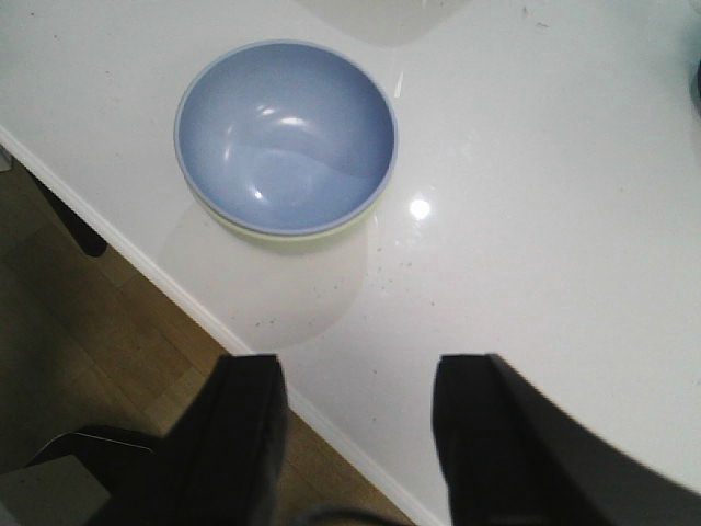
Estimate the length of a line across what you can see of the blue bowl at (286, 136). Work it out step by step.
Real span: about 13.2 cm
Edges: (175, 139), (394, 139)
Apparent span = 394 - 175 = 219 px
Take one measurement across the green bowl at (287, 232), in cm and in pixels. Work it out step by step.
Real span: about 13.2 cm
Edges: (175, 140), (394, 140)
Apparent span = 394 - 175 = 219 px
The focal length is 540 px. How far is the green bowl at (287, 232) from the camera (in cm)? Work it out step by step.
Distance from the camera = focal length * real span / apparent span = 540 * 13.2 / 219 = 32.5 cm
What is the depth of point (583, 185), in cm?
40.8
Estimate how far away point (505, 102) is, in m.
0.443
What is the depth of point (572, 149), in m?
0.423
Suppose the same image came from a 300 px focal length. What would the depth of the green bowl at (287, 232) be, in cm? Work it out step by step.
Distance from the camera = focal length * real span / apparent span = 300 * 13.2 / 219 = 18.1 cm
